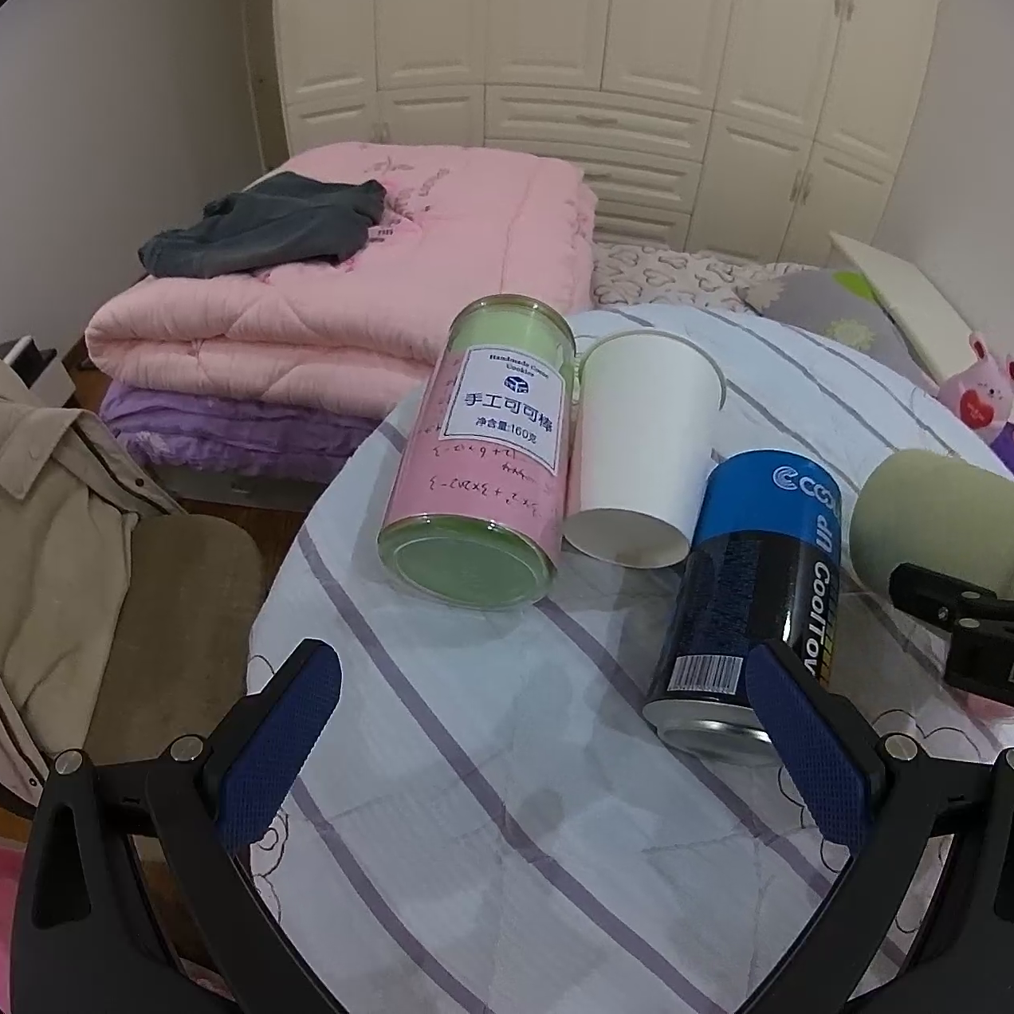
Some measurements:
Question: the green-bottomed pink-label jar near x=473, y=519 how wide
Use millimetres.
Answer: 60

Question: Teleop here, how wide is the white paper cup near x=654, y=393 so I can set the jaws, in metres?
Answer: 0.056

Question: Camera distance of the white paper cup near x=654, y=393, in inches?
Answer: 7.6

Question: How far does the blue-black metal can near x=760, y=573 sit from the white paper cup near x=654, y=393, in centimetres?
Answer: 8.4

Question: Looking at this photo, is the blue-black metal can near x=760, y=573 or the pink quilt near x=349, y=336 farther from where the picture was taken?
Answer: pink quilt

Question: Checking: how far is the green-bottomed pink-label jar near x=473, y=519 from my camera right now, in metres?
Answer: 0.154

